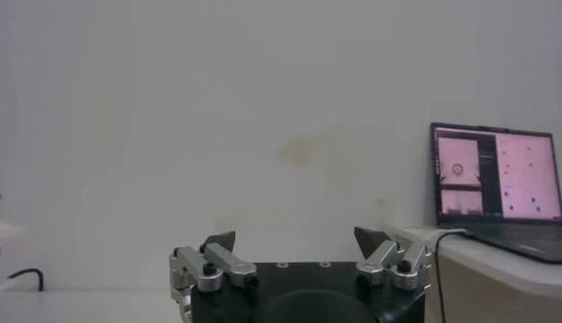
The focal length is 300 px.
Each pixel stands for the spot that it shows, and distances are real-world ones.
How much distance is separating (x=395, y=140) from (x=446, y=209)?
0.204 meters

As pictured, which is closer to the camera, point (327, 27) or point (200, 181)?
point (200, 181)

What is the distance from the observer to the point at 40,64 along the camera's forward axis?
24.91 inches

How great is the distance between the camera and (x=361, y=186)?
0.713 meters

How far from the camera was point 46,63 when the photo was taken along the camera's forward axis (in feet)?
2.083

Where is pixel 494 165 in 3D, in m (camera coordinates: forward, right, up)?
(0.750, 0.551, -0.012)

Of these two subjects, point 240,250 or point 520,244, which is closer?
point 520,244

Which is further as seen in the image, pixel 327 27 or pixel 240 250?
pixel 327 27

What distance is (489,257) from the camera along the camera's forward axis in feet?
1.510

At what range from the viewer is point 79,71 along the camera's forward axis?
0.642 meters

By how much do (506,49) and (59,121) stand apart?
45.18 inches

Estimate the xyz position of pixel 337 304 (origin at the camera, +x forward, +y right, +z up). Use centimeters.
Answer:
(12.9, 2.5, -6.4)

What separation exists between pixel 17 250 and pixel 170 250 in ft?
0.979

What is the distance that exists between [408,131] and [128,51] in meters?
0.691

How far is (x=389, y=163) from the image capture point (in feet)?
2.394

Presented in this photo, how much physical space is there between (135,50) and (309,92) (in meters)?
0.405

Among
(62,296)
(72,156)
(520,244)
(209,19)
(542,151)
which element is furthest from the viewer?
(542,151)

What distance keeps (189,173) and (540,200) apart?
88.0 centimetres

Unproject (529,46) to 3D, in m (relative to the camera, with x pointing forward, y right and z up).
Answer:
(0.834, 0.709, 0.329)

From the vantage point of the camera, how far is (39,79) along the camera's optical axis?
0.631 m

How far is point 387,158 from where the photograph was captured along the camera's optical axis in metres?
0.730

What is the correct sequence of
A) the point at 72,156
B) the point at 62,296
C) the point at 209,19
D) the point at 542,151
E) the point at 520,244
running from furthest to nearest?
the point at 542,151 > the point at 209,19 > the point at 72,156 > the point at 62,296 > the point at 520,244

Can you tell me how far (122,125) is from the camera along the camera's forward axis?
25.42 inches
